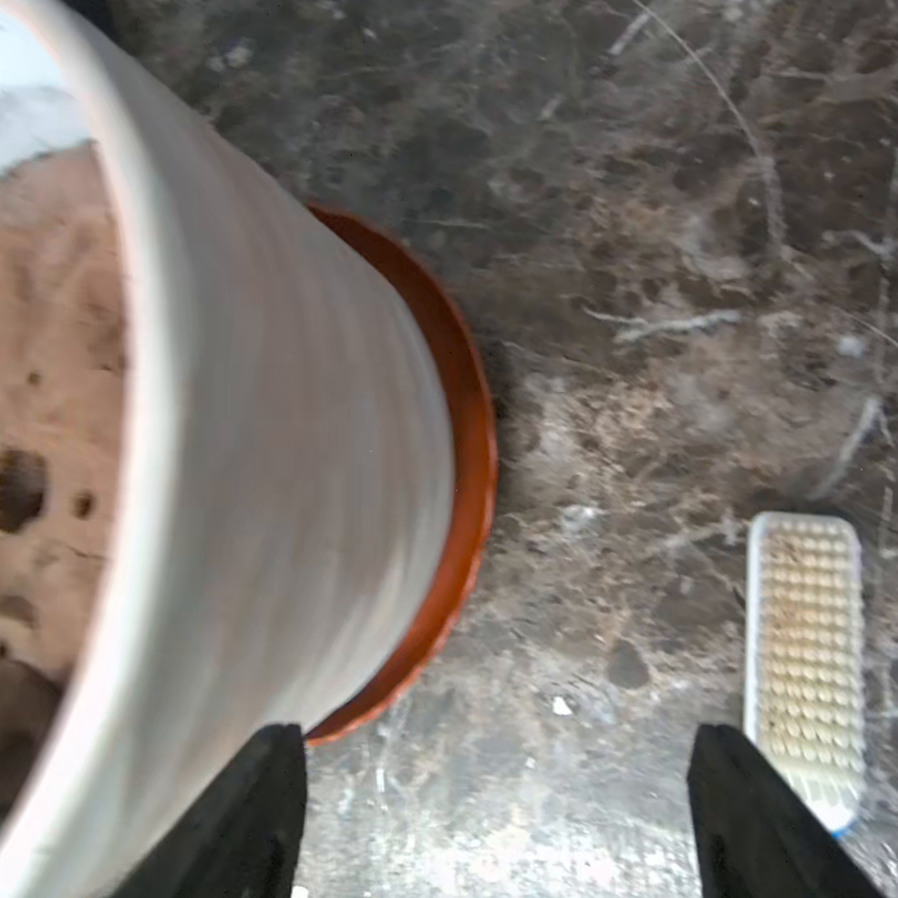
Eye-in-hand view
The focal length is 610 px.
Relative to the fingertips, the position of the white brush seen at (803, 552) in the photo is higher.
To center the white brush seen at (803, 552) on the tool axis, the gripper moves 106 mm right and 50 mm down.
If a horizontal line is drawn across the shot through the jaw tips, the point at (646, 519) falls above it.
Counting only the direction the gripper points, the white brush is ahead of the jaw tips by 103 mm.
